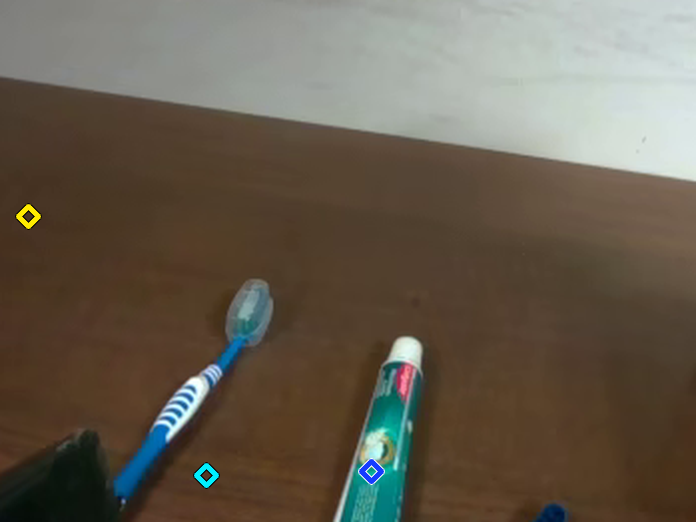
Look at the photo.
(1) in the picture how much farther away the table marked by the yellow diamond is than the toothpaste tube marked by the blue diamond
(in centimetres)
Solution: I'd say 18.9 cm.
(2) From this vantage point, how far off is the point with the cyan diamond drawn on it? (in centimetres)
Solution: It's roughly 29.6 cm from the lens.
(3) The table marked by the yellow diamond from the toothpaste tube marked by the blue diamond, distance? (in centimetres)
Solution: Close to 31.8 cm.
